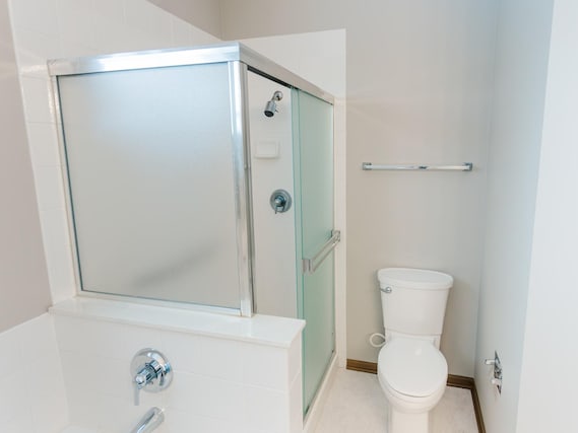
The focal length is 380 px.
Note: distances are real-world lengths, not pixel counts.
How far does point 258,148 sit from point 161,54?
597 mm

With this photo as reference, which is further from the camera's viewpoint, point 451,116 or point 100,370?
point 451,116

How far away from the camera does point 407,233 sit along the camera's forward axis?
91.5 inches

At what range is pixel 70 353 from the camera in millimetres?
1511

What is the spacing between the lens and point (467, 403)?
2.24 metres

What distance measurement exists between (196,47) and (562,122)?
118 centimetres

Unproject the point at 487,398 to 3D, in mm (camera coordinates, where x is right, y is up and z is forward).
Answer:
(1011, -928, 1944)

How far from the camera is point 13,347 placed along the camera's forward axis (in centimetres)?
135

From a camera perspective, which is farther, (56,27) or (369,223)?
(369,223)

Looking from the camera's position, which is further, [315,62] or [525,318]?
[315,62]

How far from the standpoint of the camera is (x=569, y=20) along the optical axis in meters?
1.14

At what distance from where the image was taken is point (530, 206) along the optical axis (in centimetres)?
131

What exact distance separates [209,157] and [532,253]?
3.74ft

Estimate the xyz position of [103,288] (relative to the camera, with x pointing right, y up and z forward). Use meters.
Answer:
(-0.75, -0.29, 1.55)

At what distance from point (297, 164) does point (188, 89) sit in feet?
2.15

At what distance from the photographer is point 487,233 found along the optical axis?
212 cm

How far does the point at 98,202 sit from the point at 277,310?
96 centimetres

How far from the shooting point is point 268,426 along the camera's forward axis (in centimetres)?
129

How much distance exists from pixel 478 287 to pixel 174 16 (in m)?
2.28

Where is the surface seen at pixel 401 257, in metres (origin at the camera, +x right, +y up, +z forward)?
(0.70, -0.25, 2.36)

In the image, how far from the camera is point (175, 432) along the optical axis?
1.42m
